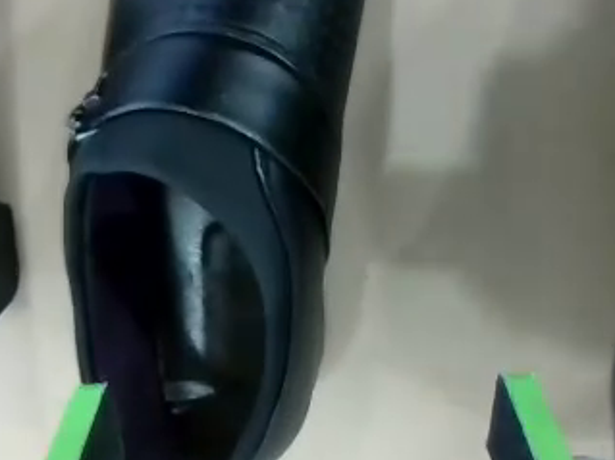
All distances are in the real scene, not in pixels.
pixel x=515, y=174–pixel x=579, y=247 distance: 0.035 meters
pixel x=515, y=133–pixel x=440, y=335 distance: 0.080 meters
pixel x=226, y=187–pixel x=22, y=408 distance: 0.228 meters
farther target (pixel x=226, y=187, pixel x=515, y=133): Pixel x=515, y=133
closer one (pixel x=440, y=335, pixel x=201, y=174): Pixel x=201, y=174
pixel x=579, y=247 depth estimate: 0.235 meters
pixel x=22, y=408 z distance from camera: 0.319 meters
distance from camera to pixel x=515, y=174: 0.233 meters
